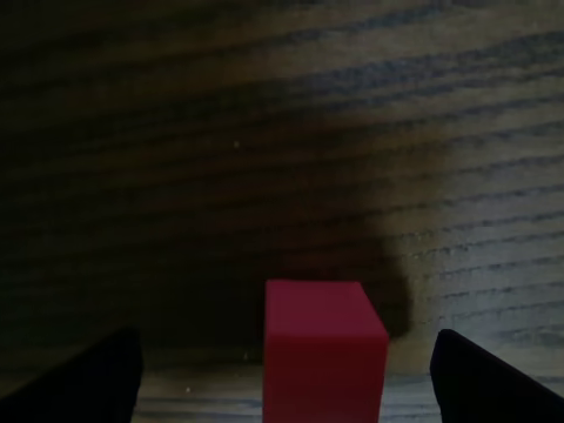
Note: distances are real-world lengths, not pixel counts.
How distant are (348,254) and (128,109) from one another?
0.068m

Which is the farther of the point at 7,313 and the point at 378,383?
the point at 7,313

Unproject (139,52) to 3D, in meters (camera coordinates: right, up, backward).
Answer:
(-0.034, 0.038, -0.091)

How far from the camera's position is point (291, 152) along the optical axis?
0.322ft

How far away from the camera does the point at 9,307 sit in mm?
104

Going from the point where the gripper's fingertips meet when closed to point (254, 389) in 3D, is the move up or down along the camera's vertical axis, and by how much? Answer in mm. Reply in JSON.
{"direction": "down", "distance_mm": 18}

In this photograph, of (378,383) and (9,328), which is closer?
(378,383)

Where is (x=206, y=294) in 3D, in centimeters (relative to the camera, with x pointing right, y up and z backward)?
(-2.1, -2.3, -10.6)

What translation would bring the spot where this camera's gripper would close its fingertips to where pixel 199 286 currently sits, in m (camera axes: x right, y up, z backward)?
(-0.023, 0.015, -0.008)

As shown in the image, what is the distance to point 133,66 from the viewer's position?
9.2cm

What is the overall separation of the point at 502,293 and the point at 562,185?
3.5 centimetres

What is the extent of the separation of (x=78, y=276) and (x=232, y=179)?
5.0 cm

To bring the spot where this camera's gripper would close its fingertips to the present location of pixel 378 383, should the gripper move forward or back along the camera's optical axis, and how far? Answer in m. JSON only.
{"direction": "back", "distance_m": 0.019}

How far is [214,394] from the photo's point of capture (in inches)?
4.49

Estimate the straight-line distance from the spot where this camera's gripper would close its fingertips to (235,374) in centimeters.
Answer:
2.4

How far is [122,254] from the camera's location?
0.335 ft

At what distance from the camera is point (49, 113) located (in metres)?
0.093

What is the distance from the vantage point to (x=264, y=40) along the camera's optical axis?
9.2 centimetres

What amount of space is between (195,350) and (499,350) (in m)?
0.092

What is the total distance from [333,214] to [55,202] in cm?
7.2

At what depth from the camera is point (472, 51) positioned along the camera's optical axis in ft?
0.313

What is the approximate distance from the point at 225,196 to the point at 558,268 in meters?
0.099

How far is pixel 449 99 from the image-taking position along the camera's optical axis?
9.8 cm

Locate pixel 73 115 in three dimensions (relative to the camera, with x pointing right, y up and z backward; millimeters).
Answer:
(-51, 24, -94)
